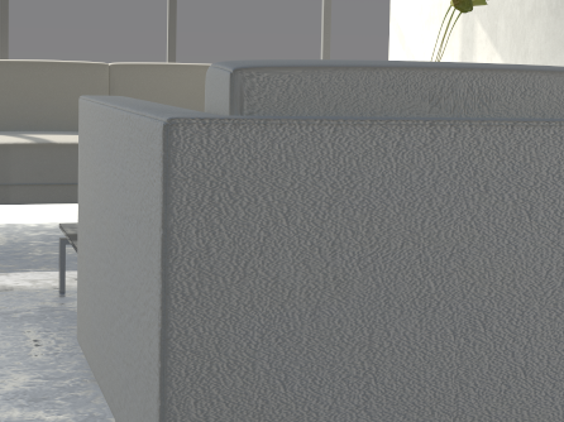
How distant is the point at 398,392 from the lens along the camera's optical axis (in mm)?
1310

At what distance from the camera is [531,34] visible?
175 inches

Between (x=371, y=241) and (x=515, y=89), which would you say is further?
(x=515, y=89)

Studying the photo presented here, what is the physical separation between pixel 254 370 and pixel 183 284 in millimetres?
129

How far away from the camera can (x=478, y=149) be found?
1.30 metres

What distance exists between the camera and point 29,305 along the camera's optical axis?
302cm

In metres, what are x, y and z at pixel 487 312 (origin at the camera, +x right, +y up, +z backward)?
(0.24, -0.12, -1.33)

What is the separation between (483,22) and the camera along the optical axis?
4.83 metres

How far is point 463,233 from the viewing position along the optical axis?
1.31 m

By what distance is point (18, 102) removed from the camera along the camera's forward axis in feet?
14.6

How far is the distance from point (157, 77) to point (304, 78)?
3357mm

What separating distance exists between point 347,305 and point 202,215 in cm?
20

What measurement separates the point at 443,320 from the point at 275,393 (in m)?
0.22

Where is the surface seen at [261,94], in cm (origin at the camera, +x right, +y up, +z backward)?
(-2, 13, -128)

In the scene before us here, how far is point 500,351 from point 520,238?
14 centimetres

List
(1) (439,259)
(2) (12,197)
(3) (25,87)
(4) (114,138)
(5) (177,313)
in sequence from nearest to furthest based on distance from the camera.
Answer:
(5) (177,313), (1) (439,259), (4) (114,138), (2) (12,197), (3) (25,87)

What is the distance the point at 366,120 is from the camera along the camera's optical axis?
4.14 feet

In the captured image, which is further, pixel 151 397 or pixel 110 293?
pixel 110 293

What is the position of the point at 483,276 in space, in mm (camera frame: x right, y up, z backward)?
(237, -76, -1323)

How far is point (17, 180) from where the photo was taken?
3887mm

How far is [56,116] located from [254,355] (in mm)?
3398

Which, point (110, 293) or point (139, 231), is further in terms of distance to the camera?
point (110, 293)

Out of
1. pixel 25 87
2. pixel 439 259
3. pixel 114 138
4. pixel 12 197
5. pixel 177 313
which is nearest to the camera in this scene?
pixel 177 313
